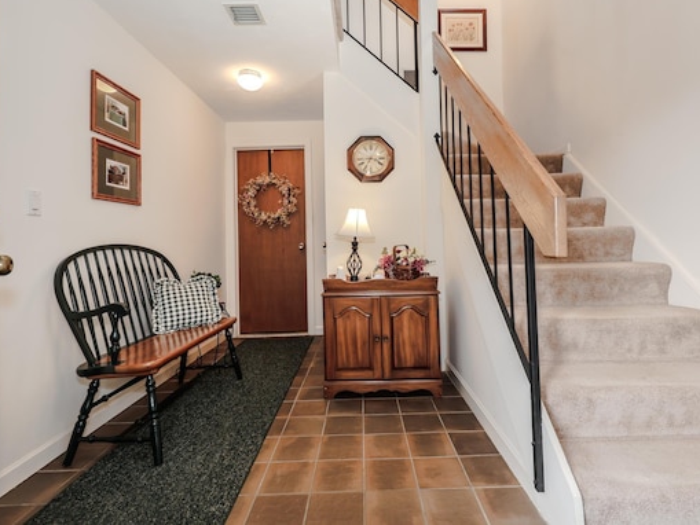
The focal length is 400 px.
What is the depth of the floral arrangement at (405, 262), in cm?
261.5
